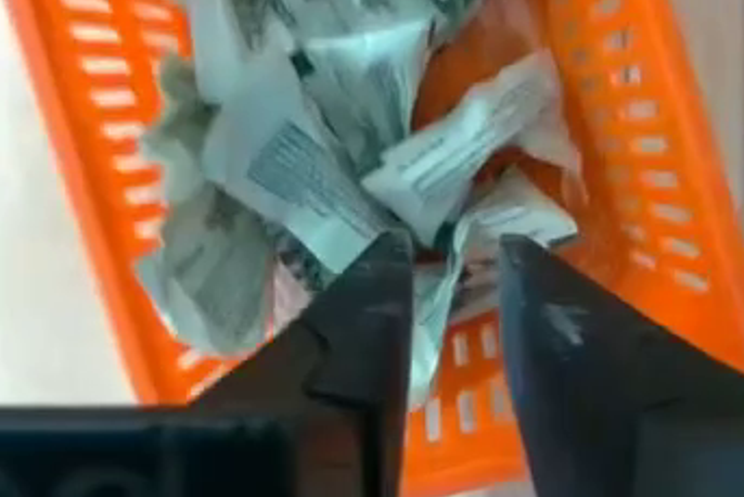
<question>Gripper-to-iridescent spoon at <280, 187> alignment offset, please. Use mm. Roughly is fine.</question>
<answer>iridescent spoon not visible</answer>
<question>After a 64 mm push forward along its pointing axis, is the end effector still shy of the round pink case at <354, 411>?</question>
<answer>not in the image</answer>
<question>At which pixel can you see any sachets, and how far away, in mm?</question>
<answer><330, 124>, 144 mm</answer>
<question>Give a pixel on an orange bin, and its distance along the optical axis in mm.</question>
<answer><653, 166>, 133 mm</answer>
